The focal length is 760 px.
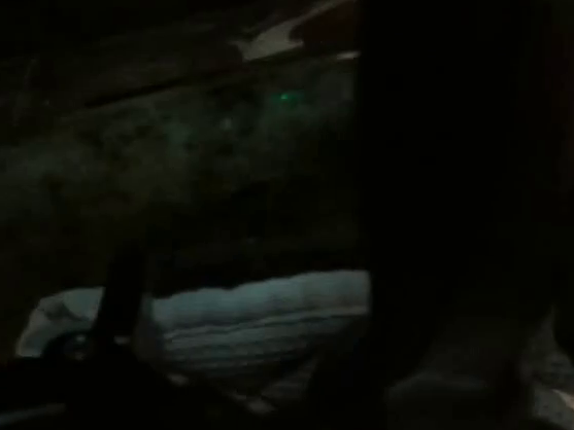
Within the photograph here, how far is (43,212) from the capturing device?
0.174 m

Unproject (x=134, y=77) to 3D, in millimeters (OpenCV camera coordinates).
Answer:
(-63, -56, 304)

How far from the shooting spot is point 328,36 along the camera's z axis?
0.964 ft

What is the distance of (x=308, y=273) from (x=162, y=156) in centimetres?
4.7

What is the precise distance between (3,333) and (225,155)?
8.0cm

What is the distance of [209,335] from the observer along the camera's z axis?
0.613ft

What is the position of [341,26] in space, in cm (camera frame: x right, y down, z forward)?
(2.1, -7.4, 29.7)

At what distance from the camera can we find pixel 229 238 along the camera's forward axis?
18.2 centimetres

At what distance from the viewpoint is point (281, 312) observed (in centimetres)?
18.6

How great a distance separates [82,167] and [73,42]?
18.0cm

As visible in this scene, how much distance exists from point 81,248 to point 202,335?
0.037 meters

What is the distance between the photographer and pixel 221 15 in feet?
1.060

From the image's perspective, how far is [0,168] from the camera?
17.3 cm

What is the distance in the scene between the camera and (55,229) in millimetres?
176

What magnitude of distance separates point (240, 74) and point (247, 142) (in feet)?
0.062

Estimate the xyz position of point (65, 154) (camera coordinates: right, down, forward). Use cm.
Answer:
(-5.2, -1.4, 17.2)

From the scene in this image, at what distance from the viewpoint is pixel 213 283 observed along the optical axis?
0.613ft

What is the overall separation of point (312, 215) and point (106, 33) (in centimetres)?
19.1
